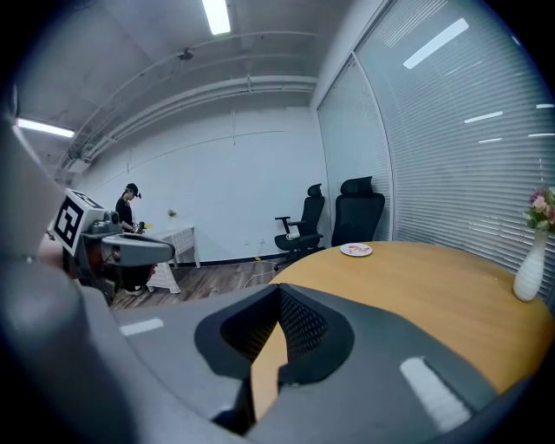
The surface at (318, 271) has a depth from the camera of forty-six centimetres.
The surface at (190, 264) appears at a camera distance of two hundred two centimetres.
Of the surface at (199, 166) and the surface at (329, 109), the one nearer the lens is the surface at (329, 109).
The surface at (261, 166) appears at a camera distance of one hundred ninety centimetres.
The estimated depth of the surface at (259, 180) from the camera is one hundred ninety-three centimetres.
The surface at (330, 214) sits one hundred eighty-four centimetres from the camera.
